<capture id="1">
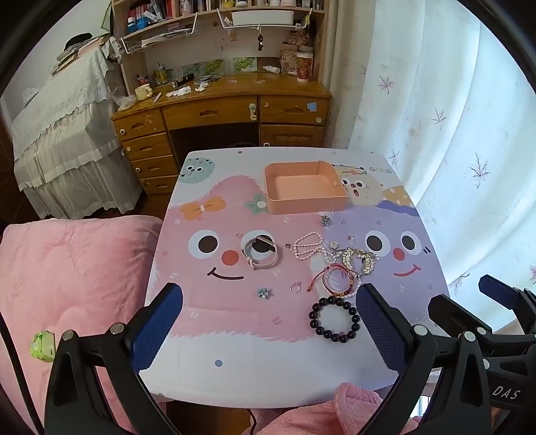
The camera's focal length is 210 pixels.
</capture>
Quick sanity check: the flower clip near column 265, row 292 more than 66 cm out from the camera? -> No
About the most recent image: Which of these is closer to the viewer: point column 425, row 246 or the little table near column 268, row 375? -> little table near column 268, row 375
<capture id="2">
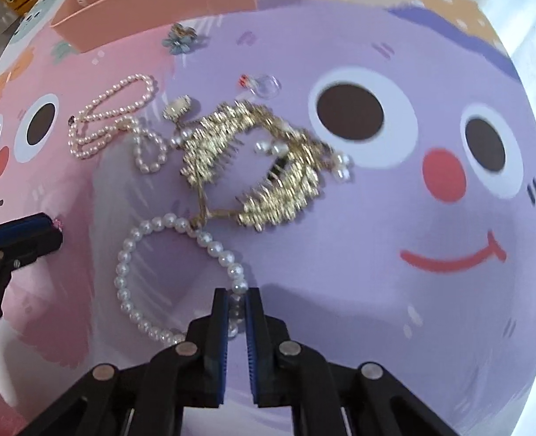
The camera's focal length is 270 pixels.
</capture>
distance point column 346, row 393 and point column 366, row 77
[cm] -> 16.3
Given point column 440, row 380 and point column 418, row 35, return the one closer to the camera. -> point column 440, row 380
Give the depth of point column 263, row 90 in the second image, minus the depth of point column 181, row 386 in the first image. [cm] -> -10.5
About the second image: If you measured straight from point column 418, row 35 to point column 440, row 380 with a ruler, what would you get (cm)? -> 23.4
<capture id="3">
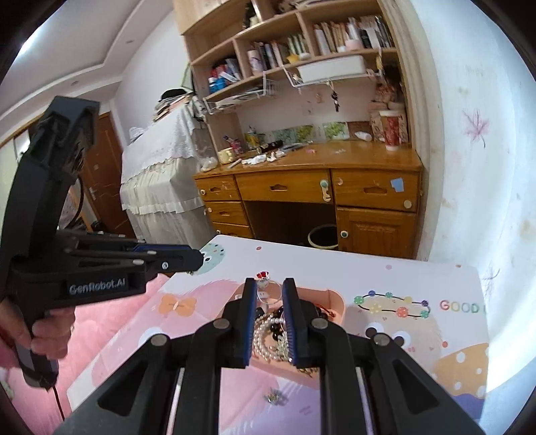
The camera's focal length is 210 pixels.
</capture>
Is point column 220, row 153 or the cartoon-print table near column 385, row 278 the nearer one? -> cartoon-print table near column 385, row 278
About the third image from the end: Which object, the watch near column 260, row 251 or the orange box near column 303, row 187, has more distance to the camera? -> orange box
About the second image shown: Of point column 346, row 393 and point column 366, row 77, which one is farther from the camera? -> point column 366, row 77
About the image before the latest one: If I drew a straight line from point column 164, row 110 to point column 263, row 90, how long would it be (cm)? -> 6.1
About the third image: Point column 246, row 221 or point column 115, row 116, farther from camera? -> point column 115, row 116
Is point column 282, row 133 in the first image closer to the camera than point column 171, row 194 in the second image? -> No
